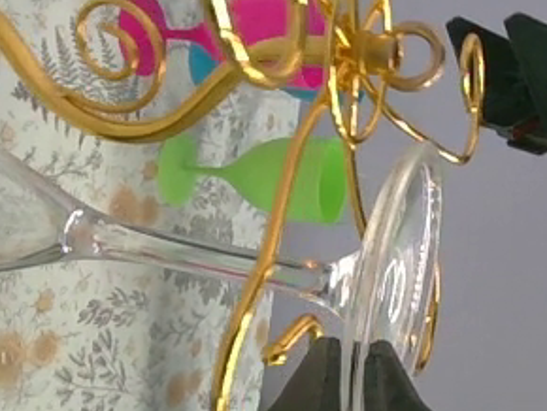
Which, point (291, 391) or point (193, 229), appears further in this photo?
point (193, 229)

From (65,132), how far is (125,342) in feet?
0.69

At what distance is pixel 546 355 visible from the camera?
923 mm

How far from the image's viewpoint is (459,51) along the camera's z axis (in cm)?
52.6

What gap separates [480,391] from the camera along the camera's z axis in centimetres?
95.0

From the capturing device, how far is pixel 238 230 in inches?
35.28

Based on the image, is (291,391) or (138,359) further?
(138,359)

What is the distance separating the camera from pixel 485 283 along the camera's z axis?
970mm

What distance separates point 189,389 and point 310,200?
28.7 cm

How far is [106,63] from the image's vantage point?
64.4 centimetres

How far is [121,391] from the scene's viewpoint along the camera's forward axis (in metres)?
0.70

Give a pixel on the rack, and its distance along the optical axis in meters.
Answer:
(363, 42), 0.227 meters

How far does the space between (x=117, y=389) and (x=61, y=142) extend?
239 mm

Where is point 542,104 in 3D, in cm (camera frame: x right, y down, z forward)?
(16.5, -6.2, 43.8)

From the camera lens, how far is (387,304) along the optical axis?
0.15 metres

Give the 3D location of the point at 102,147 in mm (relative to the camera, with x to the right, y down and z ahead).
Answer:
(-142, -48, 647)

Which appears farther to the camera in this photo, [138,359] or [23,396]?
[138,359]

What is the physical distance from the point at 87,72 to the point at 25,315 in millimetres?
199
